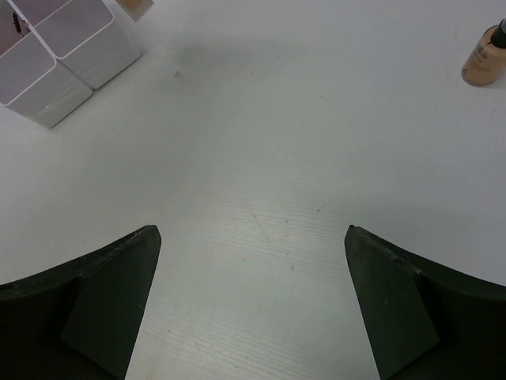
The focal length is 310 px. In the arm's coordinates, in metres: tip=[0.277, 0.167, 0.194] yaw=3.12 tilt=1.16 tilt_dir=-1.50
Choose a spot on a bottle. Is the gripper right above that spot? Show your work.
Bottle: pixel (485, 63)
Going straight down, the gripper lands at: (293, 261)
Offset right in the picture ~ 0.205 m
Offset up in the picture ~ 0.187 m
Picture right, in the arm's axes = (cos(yaw), sin(yaw)) = (cos(3.12), sin(3.12)) = (-1.000, 0.022)
Picture up, in the arm's axes = (-sin(yaw), cos(yaw)) = (-0.022, -1.000)
Move = offset right * picture right + offset up * picture up = 0.205 * (-1.000, 0.022) + 0.187 * (-0.022, -1.000) = (-0.209, -0.182) m
New position = tip + move = (0.277, 0.167) + (-0.209, -0.182) = (0.068, -0.015) m
Length of the move = sqrt((-0.209)**2 + (-0.182)**2) = 0.277 m
Lined up (within 0.02 m)? 0.277 >= 0.02, so no
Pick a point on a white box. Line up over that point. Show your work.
White box: pixel (80, 31)
Going straight down, the gripper lands at: (293, 261)
Offset right in the picture ~ -0.274 m
Offset up in the picture ~ 0.308 m
Picture right, in the arm's axes = (cos(yaw), sin(yaw)) = (cos(3.12), sin(3.12)) = (-1.000, 0.022)
Picture up, in the arm's axes = (-sin(yaw), cos(yaw)) = (-0.022, -1.000)
Move = offset right * picture right + offset up * picture up = -0.274 * (-1.000, 0.022) + 0.308 * (-0.022, -1.000) = (0.267, -0.314) m
New position = tip + move = (0.277, 0.167) + (0.267, -0.314) = (0.544, -0.147) m
Length of the move = sqrt(0.267**2 + (-0.314)**2) = 0.412 m
Already lined up (within 0.02 m)? 0.412 >= 0.02, so no
